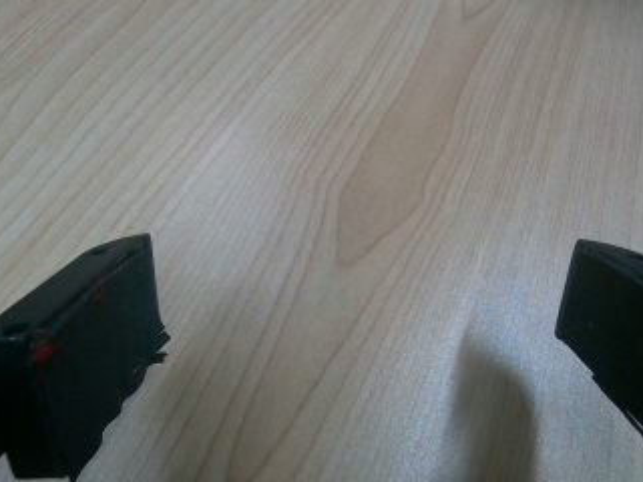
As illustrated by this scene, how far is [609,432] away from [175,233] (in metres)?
0.12

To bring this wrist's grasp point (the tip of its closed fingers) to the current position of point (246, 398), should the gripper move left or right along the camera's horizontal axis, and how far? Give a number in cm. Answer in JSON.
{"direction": "left", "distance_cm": 2.6}

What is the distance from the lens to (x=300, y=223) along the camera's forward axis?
4.96 inches

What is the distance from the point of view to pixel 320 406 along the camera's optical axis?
0.10 metres

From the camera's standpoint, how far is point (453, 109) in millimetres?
153

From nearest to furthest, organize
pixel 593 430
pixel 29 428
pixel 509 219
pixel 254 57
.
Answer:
pixel 29 428
pixel 593 430
pixel 509 219
pixel 254 57

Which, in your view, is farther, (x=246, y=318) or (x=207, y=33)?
(x=207, y=33)

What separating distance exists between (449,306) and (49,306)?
9.0cm

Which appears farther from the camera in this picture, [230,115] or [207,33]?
[207,33]

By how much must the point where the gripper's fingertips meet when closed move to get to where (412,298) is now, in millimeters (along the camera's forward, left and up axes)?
(2, -16, -8)

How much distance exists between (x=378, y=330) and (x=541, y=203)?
6.7 centimetres

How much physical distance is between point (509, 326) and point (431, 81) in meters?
0.09

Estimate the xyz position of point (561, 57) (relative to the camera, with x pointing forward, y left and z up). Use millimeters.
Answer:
(171, -94, 72)

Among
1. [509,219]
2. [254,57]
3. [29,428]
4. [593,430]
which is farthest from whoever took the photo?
[254,57]

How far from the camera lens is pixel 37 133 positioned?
139mm

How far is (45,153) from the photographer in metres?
0.14

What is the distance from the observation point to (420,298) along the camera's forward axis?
116 mm

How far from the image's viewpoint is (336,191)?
0.435 ft

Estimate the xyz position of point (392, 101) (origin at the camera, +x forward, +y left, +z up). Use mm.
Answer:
(154, -25, 49)

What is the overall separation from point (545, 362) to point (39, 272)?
13.3 centimetres

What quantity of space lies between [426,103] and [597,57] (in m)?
0.08

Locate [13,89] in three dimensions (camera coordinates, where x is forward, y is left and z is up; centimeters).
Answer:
(14.9, 10.7, 5.3)

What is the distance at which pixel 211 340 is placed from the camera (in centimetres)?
10.7

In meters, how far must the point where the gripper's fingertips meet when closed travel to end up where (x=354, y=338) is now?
0.02

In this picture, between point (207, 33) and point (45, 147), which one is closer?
point (45, 147)

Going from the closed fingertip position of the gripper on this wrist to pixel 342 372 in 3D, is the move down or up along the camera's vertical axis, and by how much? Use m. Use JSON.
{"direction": "down", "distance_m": 0.024}

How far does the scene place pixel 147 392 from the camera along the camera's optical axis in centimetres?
10.0
